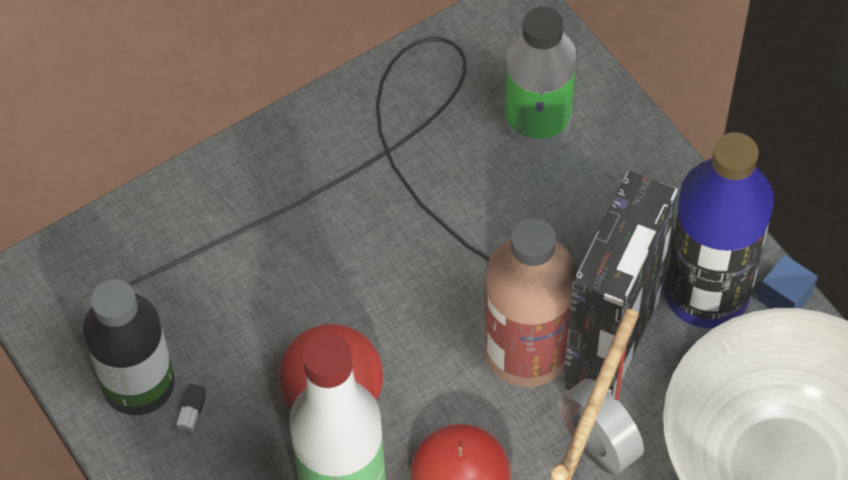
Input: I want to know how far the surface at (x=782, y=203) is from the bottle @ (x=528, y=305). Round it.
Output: Around 85 centimetres
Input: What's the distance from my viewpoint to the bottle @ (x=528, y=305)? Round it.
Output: Around 143 centimetres
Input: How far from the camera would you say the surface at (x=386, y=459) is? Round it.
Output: Around 150 centimetres
